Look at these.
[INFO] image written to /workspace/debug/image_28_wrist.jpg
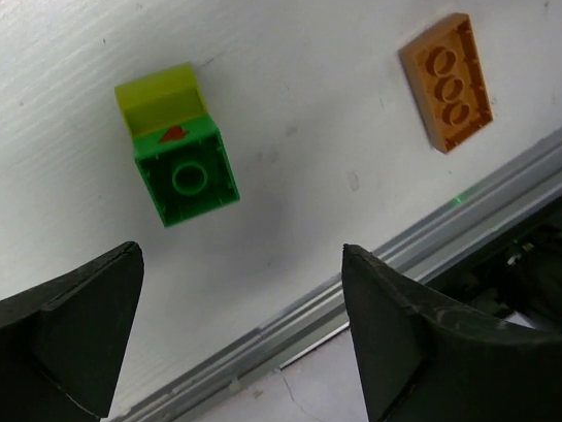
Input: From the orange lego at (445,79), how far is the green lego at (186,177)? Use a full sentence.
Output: distance from the orange lego at (445,79) to the green lego at (186,177) is roughly 5.5 in
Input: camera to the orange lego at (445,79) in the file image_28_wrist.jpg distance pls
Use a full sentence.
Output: The distance between the camera and the orange lego at (445,79) in the file image_28_wrist.jpg comes out to 8.1 in.
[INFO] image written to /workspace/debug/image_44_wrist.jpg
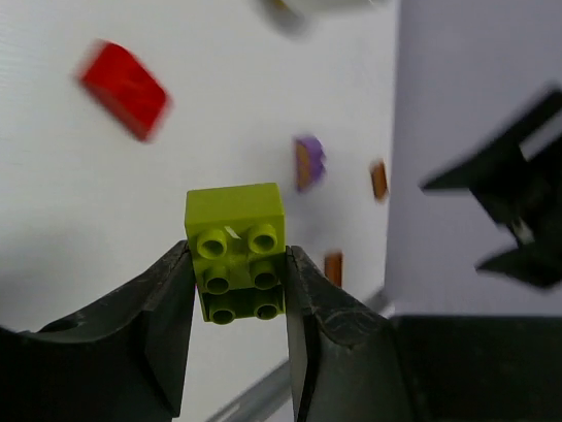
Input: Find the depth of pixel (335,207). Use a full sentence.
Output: The range from the camera to pixel (335,207) is 22.4 in.
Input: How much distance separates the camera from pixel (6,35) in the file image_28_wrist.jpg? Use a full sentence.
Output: The depth at pixel (6,35) in the file image_28_wrist.jpg is 5.5 in.
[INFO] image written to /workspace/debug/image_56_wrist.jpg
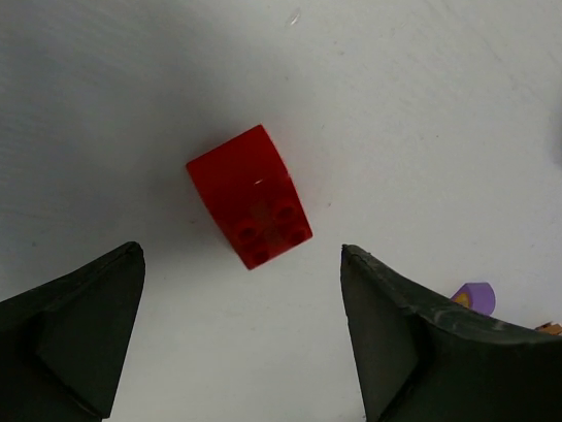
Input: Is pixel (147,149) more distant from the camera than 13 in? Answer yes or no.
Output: No
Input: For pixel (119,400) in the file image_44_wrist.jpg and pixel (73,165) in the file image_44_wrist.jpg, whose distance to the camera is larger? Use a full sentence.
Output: In terms of distance to the camera, between pixel (119,400) in the file image_44_wrist.jpg and pixel (73,165) in the file image_44_wrist.jpg the larger belongs to pixel (73,165) in the file image_44_wrist.jpg.
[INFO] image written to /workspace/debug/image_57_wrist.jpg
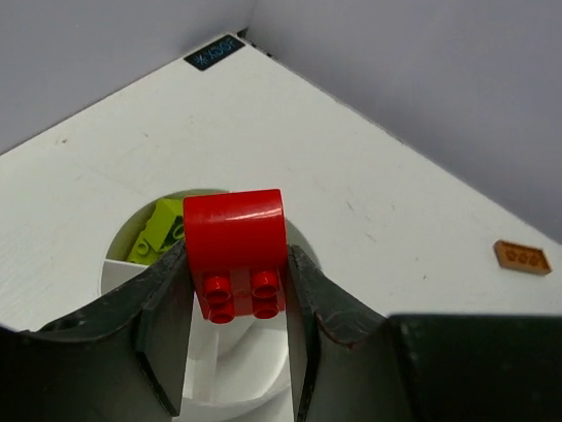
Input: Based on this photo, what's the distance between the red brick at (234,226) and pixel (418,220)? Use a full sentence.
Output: Going straight from the red brick at (234,226) to pixel (418,220) covers 16.1 in.
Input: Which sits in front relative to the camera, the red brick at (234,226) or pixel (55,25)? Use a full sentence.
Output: Looking at the red brick at (234,226) and pixel (55,25), the camera sits closer to the red brick at (234,226).
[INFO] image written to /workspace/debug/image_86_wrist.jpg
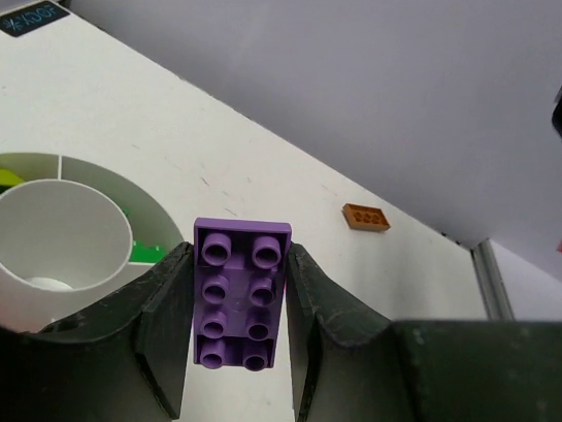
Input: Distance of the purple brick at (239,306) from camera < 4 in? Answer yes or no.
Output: No
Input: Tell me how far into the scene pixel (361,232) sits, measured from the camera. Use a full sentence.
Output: Along the camera's viewing axis, pixel (361,232) is 20.6 in out.
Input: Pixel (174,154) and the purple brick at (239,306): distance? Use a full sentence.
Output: The purple brick at (239,306) lies at a distance from pixel (174,154) of about 12.6 in.
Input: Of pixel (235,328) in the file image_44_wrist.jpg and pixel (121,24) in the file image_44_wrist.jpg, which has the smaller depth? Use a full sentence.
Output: Of pixel (235,328) in the file image_44_wrist.jpg and pixel (121,24) in the file image_44_wrist.jpg, the lower depth value goes to pixel (121,24) in the file image_44_wrist.jpg.
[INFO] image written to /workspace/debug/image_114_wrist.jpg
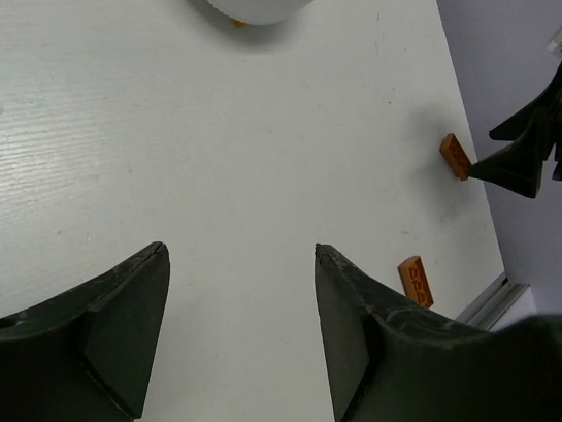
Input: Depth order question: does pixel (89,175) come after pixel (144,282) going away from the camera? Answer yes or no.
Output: Yes
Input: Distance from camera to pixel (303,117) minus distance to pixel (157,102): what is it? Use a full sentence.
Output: The extra depth of pixel (303,117) over pixel (157,102) is 4.0 in.
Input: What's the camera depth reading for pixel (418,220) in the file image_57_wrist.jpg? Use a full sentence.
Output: The distance between the lens and pixel (418,220) in the file image_57_wrist.jpg is 19.4 in.
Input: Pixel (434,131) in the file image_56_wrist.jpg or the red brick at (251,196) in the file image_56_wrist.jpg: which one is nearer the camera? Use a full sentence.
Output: When pixel (434,131) in the file image_56_wrist.jpg and the red brick at (251,196) in the file image_56_wrist.jpg are compared by distance to the camera, the closer is the red brick at (251,196) in the file image_56_wrist.jpg.
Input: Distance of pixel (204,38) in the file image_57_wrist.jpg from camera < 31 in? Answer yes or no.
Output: Yes
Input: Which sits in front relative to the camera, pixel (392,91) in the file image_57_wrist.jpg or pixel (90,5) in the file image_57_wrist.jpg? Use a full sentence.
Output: In the comparison between pixel (392,91) in the file image_57_wrist.jpg and pixel (90,5) in the file image_57_wrist.jpg, the closer to the camera is pixel (90,5) in the file image_57_wrist.jpg.
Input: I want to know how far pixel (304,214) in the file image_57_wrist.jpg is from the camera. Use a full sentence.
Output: Pixel (304,214) in the file image_57_wrist.jpg lies at roughly 17.3 in from the camera.
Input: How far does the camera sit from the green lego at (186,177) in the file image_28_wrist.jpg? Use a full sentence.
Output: Looking through the camera, the green lego at (186,177) in the file image_28_wrist.jpg is about 6.1 in away.
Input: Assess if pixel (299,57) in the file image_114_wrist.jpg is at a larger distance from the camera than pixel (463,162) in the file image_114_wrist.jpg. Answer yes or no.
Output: No
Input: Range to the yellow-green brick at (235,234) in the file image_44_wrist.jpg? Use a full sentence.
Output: The yellow-green brick at (235,234) in the file image_44_wrist.jpg has a depth from the camera of 5.1 in.
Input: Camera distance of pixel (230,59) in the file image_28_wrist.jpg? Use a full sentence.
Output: Seen from the camera, pixel (230,59) in the file image_28_wrist.jpg lies at a depth of 6.8 in.
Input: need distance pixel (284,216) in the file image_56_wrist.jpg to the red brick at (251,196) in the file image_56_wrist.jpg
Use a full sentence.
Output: The real-world distance between pixel (284,216) in the file image_56_wrist.jpg and the red brick at (251,196) in the file image_56_wrist.jpg is approximately 0.7 in.
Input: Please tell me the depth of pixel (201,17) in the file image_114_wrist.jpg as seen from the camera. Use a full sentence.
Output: The depth at pixel (201,17) in the file image_114_wrist.jpg is 13.5 in.
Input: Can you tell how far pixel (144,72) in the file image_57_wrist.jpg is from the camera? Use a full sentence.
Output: The distance between the lens and pixel (144,72) in the file image_57_wrist.jpg is 18.9 in.
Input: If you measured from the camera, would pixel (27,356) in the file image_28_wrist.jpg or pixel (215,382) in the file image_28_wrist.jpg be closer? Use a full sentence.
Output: Checking pixel (27,356) in the file image_28_wrist.jpg against pixel (215,382) in the file image_28_wrist.jpg, the one with less depth is pixel (27,356) in the file image_28_wrist.jpg.
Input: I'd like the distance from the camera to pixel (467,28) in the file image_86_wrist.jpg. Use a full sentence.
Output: The distance between the camera and pixel (467,28) in the file image_86_wrist.jpg comes out to 20.1 in.
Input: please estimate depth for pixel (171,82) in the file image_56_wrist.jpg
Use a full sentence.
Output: The depth of pixel (171,82) in the file image_56_wrist.jpg is 4.9 in.
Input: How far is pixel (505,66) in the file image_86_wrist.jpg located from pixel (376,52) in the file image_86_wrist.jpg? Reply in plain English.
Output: Straight-line distance, pixel (505,66) in the file image_86_wrist.jpg to pixel (376,52) in the file image_86_wrist.jpg: 6.4 in.
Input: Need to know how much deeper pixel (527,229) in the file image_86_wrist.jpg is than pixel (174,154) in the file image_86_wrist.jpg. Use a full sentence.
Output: The additional distance from the camera to pixel (527,229) in the file image_86_wrist.jpg, beyond pixel (174,154) in the file image_86_wrist.jpg, is 9.7 in.
